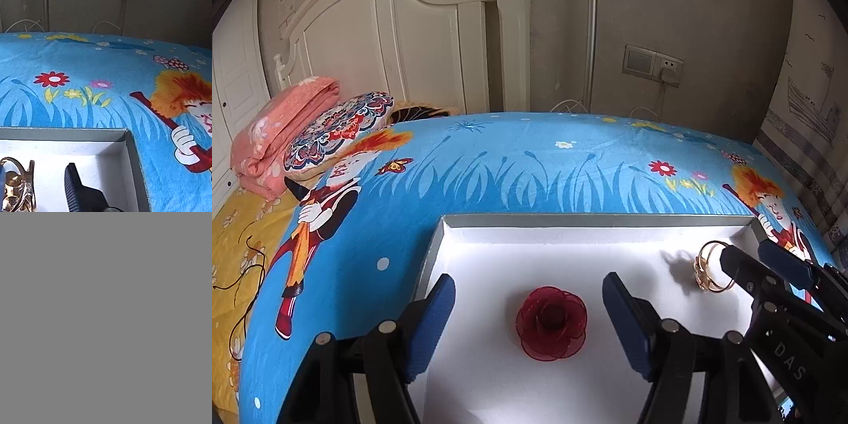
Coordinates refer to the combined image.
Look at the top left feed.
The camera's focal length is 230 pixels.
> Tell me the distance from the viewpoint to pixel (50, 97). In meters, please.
Roughly 0.240 m
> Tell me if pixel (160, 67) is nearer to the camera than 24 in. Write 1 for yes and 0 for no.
1
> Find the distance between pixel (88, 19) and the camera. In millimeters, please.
Roughly 665 mm
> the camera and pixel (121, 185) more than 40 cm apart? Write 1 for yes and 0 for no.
0
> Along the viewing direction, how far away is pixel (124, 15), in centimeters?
Roughly 65.6 cm
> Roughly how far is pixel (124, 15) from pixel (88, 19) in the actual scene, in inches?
Roughly 4.4 in
